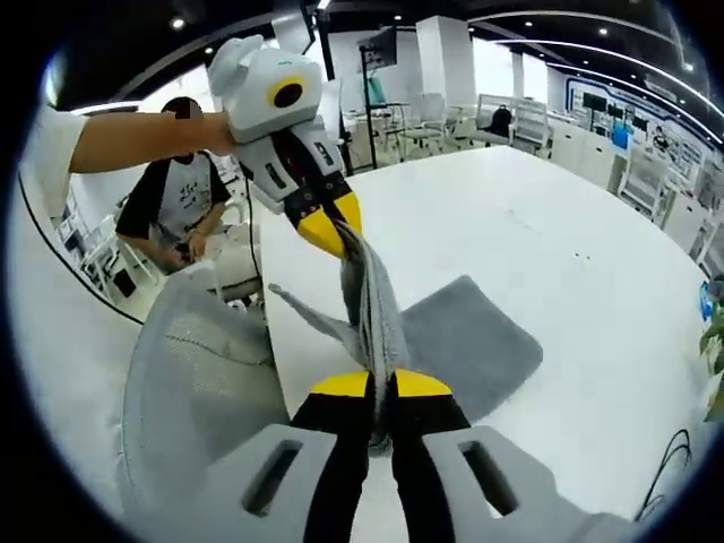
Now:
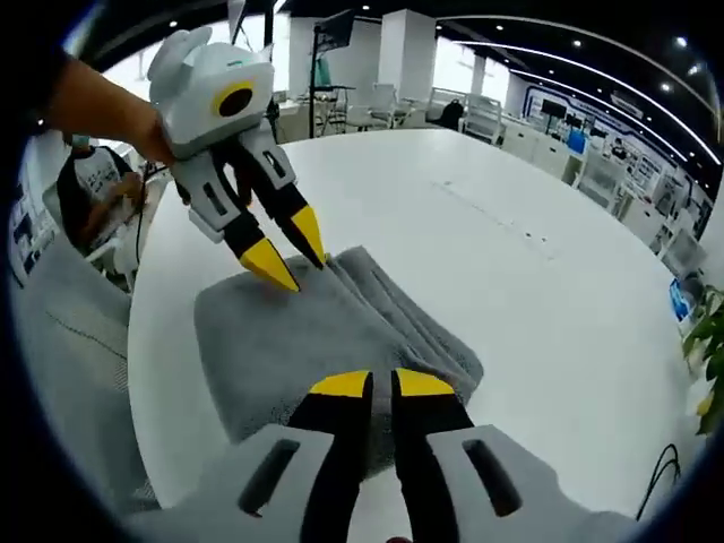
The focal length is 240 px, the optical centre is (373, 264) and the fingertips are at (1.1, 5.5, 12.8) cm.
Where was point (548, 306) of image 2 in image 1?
[588, 313]
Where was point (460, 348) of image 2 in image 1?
[525, 345]
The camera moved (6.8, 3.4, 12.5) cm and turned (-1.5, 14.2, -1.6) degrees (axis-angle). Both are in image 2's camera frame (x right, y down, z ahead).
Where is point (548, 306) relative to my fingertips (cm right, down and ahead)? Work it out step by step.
Same point in image 1: (588, 313)
Lens distortion: too large to triangulate
Estimated depth ~ 23.5 cm
Right of the camera ~ 21.4 cm
Down from the camera ~ 5.1 cm
Offset = (right, down, depth) - fingertips = (21.4, 5.1, 23.5) - (1.1, 5.5, 12.8) = (20.3, -0.4, 10.7) cm
Between the fingers? no
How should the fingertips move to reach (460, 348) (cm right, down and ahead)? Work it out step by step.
Same point in image 1: (525, 345)
Lens distortion: too large to triangulate
Estimated depth ~ 17.8 cm
Right of the camera ~ 7.1 cm
Down from the camera ~ 6.9 cm
Offset = (right, down, depth) - fingertips = (7.1, 6.9, 17.8) - (1.1, 5.5, 12.8) = (6.0, 1.4, 5.0) cm
Between the fingers? no
